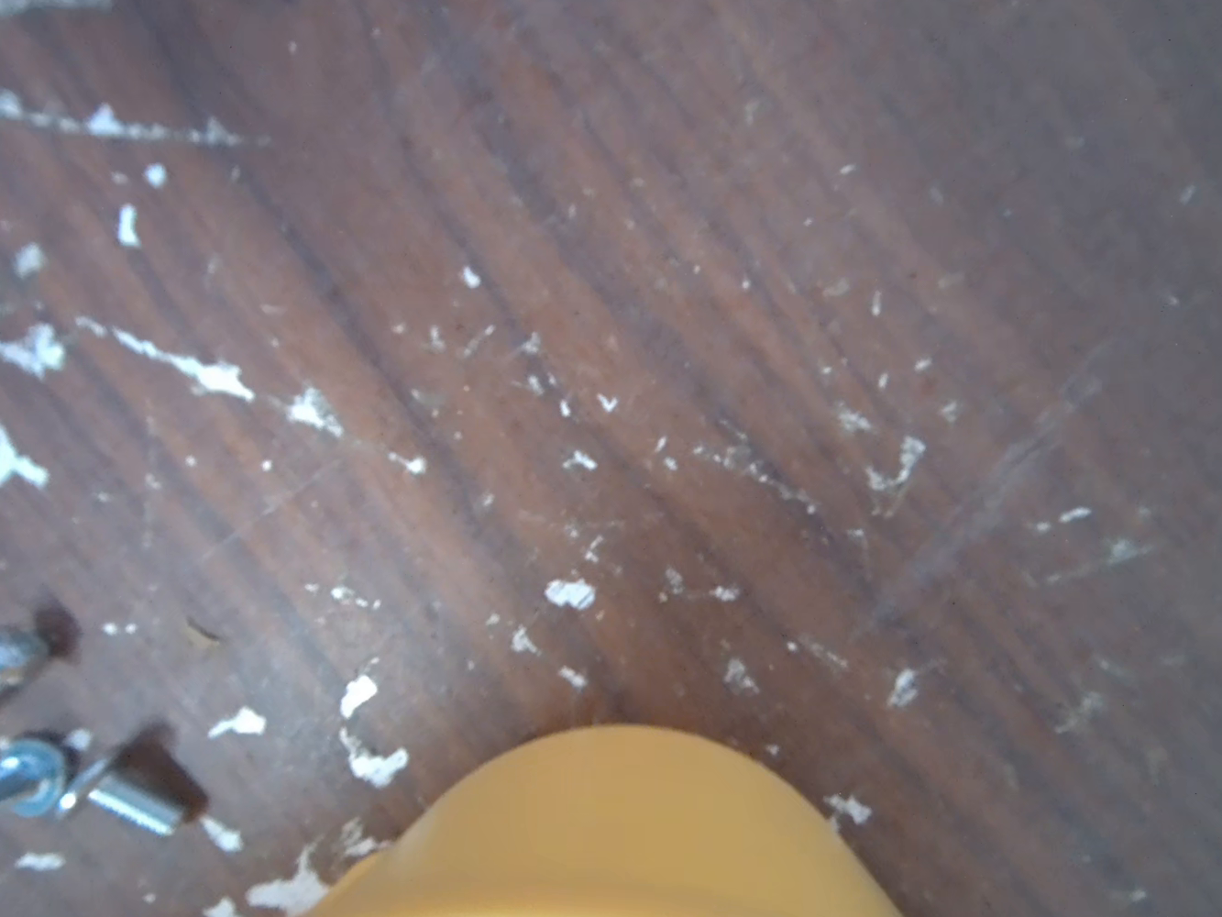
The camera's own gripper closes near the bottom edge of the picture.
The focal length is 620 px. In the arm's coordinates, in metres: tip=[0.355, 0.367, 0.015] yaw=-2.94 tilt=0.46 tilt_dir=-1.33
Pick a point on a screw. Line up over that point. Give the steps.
Screw: pixel (4, 657)
Going straight down, the gripper lands at: (657, 843)
Gap right in the image ≈ -0.102 m
Gap up in the image ≈ 0.029 m
Image right, in the arm's axes = (cos(yaw), sin(yaw)) = (cos(-2.94), sin(-2.94)) = (-0.980, -0.200)
Image up, in the arm's axes = (-sin(yaw), cos(yaw)) = (0.200, -0.980)
Move = gap right × image right + gap up × image up = -0.102 × (-0.980, -0.200) + 0.029 × (0.200, -0.980) = (0.106, -0.008) m
Target = tip + move = (0.355, 0.367) + (0.106, -0.008) = (0.461, 0.359) m
Length of the move = √(0.106² + (-0.008)²) = 0.106 m
Already lined up (within 0.02 m)? 0.106 ≥ 0.02, so no
